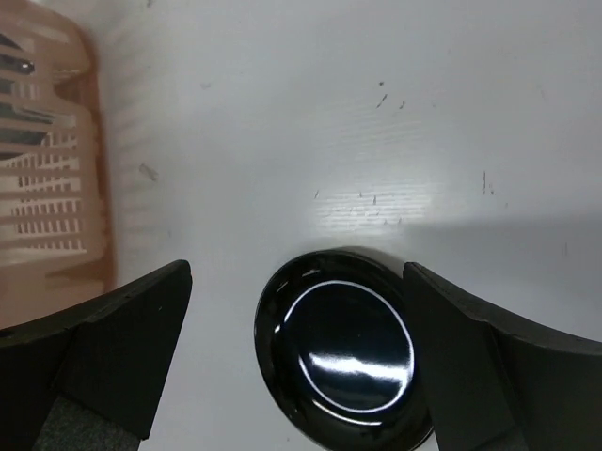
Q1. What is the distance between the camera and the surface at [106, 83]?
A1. 41cm.

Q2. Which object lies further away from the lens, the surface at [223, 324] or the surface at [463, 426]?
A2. The surface at [223, 324].

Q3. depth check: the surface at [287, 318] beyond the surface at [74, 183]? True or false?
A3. False.

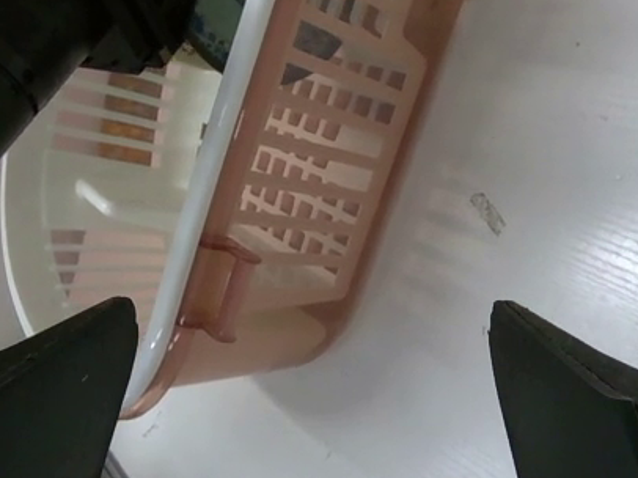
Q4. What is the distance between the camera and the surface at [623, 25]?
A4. 32cm.

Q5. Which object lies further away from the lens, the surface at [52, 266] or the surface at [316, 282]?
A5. The surface at [52, 266].

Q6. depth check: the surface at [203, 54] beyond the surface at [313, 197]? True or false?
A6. True.

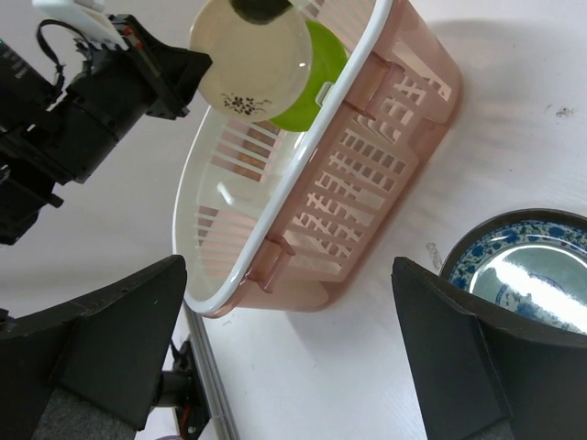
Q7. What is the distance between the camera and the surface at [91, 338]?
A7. 8cm.

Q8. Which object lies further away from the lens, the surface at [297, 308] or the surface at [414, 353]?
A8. The surface at [297, 308].

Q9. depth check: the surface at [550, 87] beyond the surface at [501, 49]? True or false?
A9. False.

